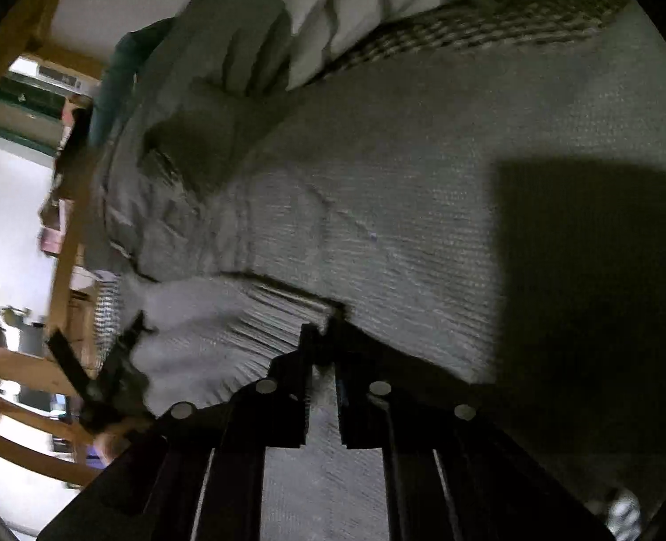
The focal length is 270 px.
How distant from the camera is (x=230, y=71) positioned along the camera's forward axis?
7.49 inches

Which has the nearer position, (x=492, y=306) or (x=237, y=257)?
(x=492, y=306)

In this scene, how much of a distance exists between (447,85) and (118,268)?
23.56 inches

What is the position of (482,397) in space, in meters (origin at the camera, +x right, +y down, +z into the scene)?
(0.072, 0.060, 0.105)

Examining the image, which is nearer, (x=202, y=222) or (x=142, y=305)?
(x=202, y=222)

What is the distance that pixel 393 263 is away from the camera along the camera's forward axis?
0.437 feet

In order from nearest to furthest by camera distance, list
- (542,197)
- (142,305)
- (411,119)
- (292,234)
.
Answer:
(542,197), (411,119), (292,234), (142,305)

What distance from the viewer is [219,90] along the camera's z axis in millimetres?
199

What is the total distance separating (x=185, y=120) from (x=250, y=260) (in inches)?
6.60

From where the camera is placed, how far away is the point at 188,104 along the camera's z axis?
0.209m

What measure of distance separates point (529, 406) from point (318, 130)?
0.205 metres

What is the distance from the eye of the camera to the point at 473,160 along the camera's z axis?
4.53 inches

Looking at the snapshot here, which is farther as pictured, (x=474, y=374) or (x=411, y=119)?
(x=411, y=119)

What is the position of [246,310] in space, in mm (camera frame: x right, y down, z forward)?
(-59, 27, 180)

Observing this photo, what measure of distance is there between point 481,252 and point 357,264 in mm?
64

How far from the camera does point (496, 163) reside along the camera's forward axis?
0.353 feet

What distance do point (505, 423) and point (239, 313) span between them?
0.178 metres

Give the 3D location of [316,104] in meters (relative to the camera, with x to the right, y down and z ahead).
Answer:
(-0.011, -0.123, 0.175)

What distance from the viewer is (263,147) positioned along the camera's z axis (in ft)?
0.647

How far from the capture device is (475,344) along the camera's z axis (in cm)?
11.0

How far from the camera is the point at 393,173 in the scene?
5.50 inches

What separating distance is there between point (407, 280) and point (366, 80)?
5.43 inches

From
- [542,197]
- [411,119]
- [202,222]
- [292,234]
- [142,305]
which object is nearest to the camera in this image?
[542,197]
